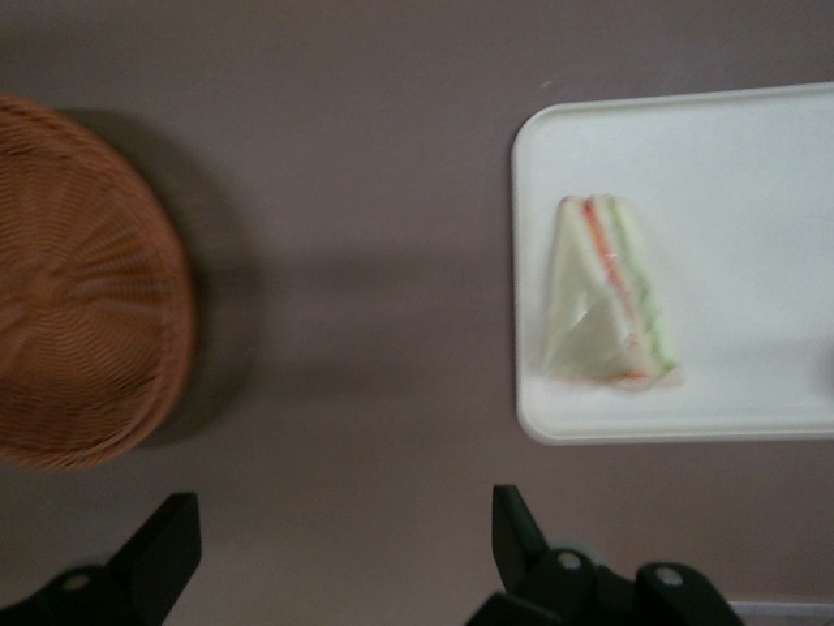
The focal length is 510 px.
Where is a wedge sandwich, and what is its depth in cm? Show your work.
Position in the image: (607, 294)
Opposite edges: (608, 385), (618, 198)
Span in the image = √((618 − 608)² + (385 − 198)²) = 187 px
Actual span ≈ 15.0 cm
Depth = focal length × actual span / span in the image = 510 × 15.0 / 187 = 40.9 cm
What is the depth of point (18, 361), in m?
0.448
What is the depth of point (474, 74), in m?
0.373
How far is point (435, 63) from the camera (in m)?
0.374
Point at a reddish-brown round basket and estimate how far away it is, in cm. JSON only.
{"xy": [71, 288], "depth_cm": 42.4}
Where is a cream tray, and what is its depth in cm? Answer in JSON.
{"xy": [730, 144], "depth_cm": 36.8}
